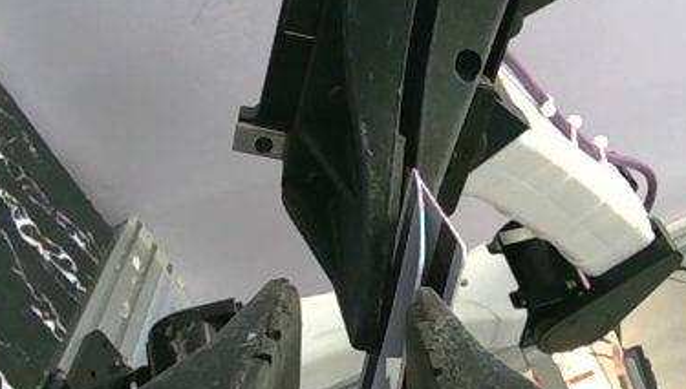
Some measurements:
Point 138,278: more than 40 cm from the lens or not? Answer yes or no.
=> yes
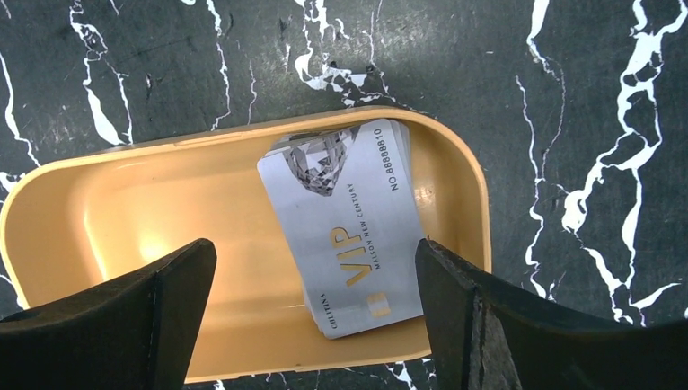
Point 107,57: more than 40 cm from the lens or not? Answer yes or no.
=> no
